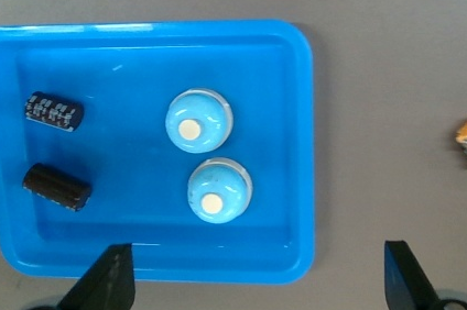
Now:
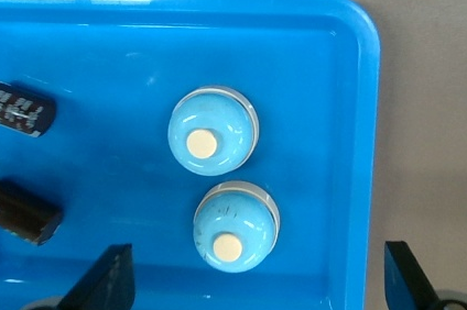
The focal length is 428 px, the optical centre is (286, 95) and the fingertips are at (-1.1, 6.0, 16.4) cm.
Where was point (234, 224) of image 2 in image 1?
[216, 187]
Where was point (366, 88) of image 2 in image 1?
[303, 84]
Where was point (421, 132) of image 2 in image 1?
[351, 115]
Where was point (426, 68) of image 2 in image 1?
[351, 68]
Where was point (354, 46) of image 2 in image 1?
[292, 55]
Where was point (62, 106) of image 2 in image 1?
[88, 108]
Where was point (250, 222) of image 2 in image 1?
[228, 186]
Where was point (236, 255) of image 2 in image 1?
[218, 209]
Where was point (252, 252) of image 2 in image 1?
[231, 207]
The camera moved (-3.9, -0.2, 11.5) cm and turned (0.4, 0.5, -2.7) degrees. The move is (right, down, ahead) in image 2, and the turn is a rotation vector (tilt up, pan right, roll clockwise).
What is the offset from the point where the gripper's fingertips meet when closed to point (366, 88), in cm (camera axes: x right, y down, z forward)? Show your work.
Match in image 1: (303, 84)
Lens distortion: small
Without the rotation = (303, 84) rotated by (-0.4, -0.5, 2.7) degrees = (300, 88)
Parallax in x = 300 - 366 = -66 px
Pixels from centre = 300 - 286 = 14 px
Depth = (focal length * move right - pixels from centre * move ahead) / parallax = (428 * (-3.9) - 14 * 11.5) / (-66) = (-1669.2 - 161) / (-66) = -1830.2 / (-66) = 27.7 cm
Right of the camera = (x - centre x) * depth / focal length = (366 - 286) * 27.7 / 428 = 5.2 cm
Down from the camera = (y - centre y) * depth / focal length = (88 - 95) * 27.7 / 428 = -0.5 cm
From the fingertips = (right, down, depth) - fingertips = (5.2, -0.5, 27.7) - (-1.1, 6.0, 16.4) = (6.3, -6.5, 11.3) cm
Is that point where the fingertips would close? no
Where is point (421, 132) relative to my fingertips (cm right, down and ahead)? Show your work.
Match in image 1: (351, 115)
Lens distortion: small
Without the rotation = (351, 115) rotated by (-0.4, -0.5, 2.7) degrees = (346, 121)
Parallax in x = 346 - 421 = -75 px
Pixels from centre = 346 - 286 = 60 px
Depth = (focal length * move right - pixels from centre * move ahead) / parallax = (428 * (-3.9) - 60 * 11.5) / (-75) = (-1669.2 - 690) / (-75) = -2359.2 / (-75) = 31.5 cm
Right of the camera = (x - centre x) * depth / focal length = (421 - 286) * 31.5 / 428 = 9.9 cm
Down from the camera = (y - centre y) * depth / focal length = (132 - 95) * 31.5 / 428 = 2.7 cm
From the fingertips = (right, down, depth) - fingertips = (9.9, 2.7, 31.5) - (-1.1, 6.0, 16.4) = (11.0, -3.3, 15.1) cm
Is that point where the fingertips would close? no
